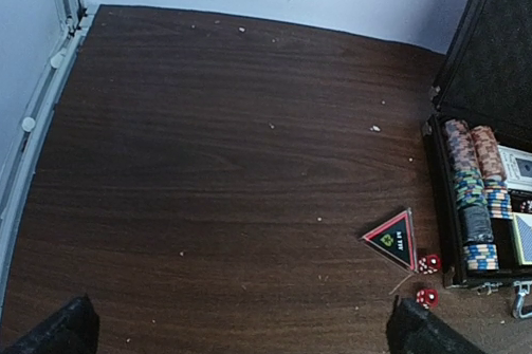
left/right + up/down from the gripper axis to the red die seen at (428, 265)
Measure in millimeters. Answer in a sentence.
In the gripper's own frame, pointing the fingers straight at the red die seen at (428, 265) calls for a shift of 180 millimeters right and 147 millimeters down.
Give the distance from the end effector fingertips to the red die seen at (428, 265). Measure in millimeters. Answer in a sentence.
The gap from the gripper tips to the red die seen at (428, 265) is around 281 millimeters.
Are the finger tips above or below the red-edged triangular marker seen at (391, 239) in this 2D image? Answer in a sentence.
In the 2D image, the finger tips are below the red-edged triangular marker seen at (391, 239).
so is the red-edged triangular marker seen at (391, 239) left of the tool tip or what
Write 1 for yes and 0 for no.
0
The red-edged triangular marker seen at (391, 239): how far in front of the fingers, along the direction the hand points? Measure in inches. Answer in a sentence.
Depth-wise, along the approach, the red-edged triangular marker seen at (391, 239) lies in front of the fingers by 7.3 inches.
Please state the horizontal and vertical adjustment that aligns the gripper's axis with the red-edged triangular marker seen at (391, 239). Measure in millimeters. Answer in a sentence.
To center the red-edged triangular marker seen at (391, 239) on the tool axis, the gripper moves 145 millimeters right and 133 millimeters down.
